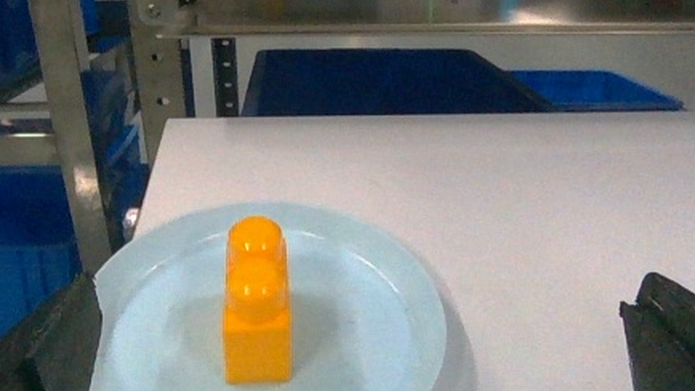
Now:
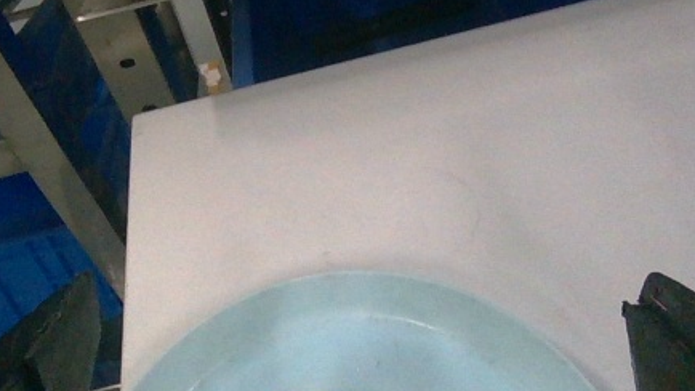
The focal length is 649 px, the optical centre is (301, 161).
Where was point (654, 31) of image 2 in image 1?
[529, 137]
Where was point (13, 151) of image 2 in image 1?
[57, 145]
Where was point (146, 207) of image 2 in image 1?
[166, 166]
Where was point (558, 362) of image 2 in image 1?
[410, 265]
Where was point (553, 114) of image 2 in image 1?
[450, 167]
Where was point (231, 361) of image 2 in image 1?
[208, 242]
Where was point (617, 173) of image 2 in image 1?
[480, 201]
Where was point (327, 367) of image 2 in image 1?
hidden
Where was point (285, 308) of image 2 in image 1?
hidden
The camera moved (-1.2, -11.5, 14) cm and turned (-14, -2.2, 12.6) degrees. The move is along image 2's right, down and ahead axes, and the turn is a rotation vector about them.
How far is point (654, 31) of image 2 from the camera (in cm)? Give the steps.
Same point in image 1: (529, 137)
Lens distortion: small
Without the rotation = (529, 137) rotated by (14, 2.2, -12.6) degrees = (540, -83)
Parallax in x = 540 - 654 = -114 px
Pixels from centre = 540 - 301 = 239 px
Depth = (focal length * move right - pixels from centre * move ahead) / parallax = (649 * (-1.2) - 239 * 14) / (-114) = (-778.8 - 3346) / (-114) = -4124.8 / (-114) = 36.2 cm
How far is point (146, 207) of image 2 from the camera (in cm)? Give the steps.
Same point in image 1: (166, 166)
Lens distortion: small
Without the rotation = (166, 166) rotated by (14, 2.2, -12.6) degrees = (176, 34)
Parallax in y = 34 - 207 = -173 px
Pixels from centre = 34 - 161 = -127 px
Depth = (focal length * move down - pixels from centre * move ahead) / parallax = (649 * (-11.5) - (-127) * 14) / (-173) = (-7463.5 - (-1778)) / (-173) = -5685.5 / (-173) = 32.9 cm
